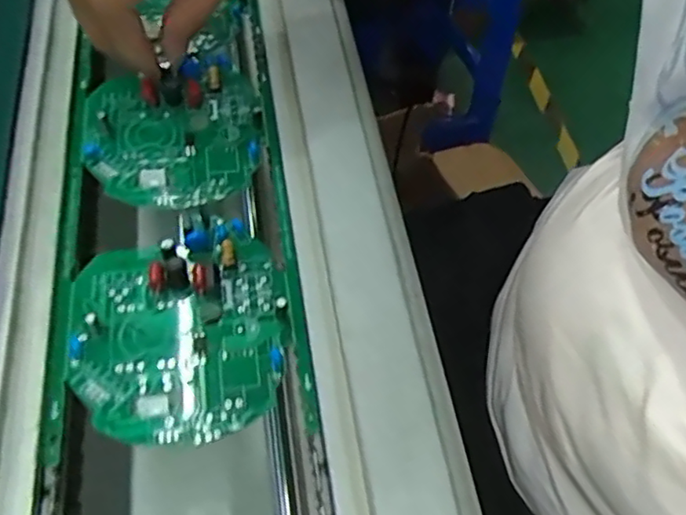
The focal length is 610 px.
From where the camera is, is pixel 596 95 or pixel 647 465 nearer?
pixel 647 465

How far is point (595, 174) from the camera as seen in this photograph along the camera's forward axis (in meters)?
0.348

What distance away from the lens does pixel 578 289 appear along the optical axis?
297 millimetres

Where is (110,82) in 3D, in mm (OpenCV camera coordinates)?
(-114, -86, 302)

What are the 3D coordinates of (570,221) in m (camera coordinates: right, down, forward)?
(0.122, -0.019, 0.329)

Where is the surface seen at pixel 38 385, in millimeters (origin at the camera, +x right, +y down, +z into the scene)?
(-107, 45, 215)

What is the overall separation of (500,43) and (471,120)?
0.463 ft

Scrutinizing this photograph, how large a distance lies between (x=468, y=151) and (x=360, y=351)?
36.51 inches

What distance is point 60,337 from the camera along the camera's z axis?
0.230m

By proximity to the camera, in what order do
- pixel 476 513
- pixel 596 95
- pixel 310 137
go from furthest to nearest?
pixel 596 95
pixel 310 137
pixel 476 513

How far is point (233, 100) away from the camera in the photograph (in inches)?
12.17

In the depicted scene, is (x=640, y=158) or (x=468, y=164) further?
(x=468, y=164)

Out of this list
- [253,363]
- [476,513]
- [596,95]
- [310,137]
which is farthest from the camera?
[596,95]

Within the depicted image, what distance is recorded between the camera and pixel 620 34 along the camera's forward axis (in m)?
1.413

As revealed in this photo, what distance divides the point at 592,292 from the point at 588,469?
0.083 meters

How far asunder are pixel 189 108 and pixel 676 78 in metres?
0.211

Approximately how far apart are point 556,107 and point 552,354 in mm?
1220

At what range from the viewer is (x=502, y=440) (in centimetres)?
36.2

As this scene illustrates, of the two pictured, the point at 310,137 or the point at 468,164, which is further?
the point at 468,164

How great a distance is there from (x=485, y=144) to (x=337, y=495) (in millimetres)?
997

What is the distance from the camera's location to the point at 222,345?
0.238 meters

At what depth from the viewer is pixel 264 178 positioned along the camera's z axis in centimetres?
30.8

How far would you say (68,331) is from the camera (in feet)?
0.763
